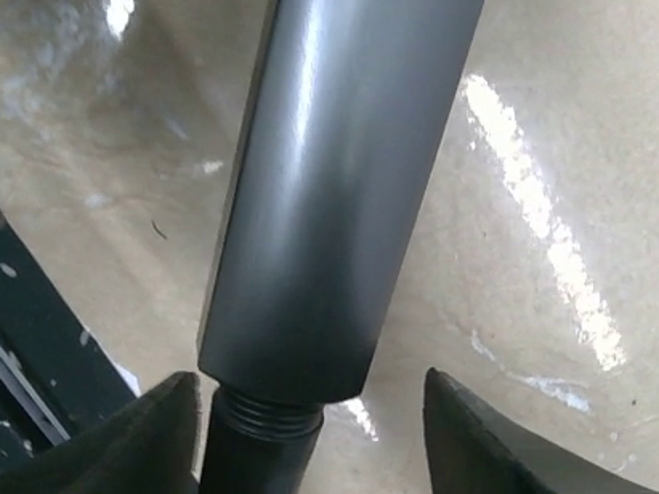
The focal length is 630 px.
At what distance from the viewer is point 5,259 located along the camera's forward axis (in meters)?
0.200

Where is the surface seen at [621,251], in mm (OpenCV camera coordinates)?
(84, 1, 184)

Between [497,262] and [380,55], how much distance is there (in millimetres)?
105

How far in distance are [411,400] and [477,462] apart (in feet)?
0.348

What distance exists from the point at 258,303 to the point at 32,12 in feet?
0.418

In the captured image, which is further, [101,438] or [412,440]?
[412,440]

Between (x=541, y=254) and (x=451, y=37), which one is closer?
(x=451, y=37)

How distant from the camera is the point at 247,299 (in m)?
0.104

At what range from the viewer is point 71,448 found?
3.64 inches

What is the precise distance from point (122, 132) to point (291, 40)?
0.103 metres

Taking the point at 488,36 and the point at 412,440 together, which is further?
the point at 412,440

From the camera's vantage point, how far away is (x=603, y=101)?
0.176m

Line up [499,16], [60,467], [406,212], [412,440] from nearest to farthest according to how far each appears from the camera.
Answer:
[60,467] < [406,212] < [499,16] < [412,440]

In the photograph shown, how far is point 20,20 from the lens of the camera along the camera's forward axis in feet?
0.589

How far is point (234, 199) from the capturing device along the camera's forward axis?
0.348ft

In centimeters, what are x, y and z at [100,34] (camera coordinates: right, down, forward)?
(-6.4, -5.9, 17.9)

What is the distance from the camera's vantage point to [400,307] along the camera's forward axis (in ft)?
0.628

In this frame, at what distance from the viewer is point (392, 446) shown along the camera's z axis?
0.659 ft

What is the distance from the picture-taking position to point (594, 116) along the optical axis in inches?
6.98

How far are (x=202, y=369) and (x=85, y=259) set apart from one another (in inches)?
3.93

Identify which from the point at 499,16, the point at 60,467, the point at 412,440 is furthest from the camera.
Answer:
the point at 412,440

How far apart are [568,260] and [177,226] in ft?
0.380

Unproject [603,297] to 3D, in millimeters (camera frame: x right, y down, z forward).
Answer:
(81, 15, 188)
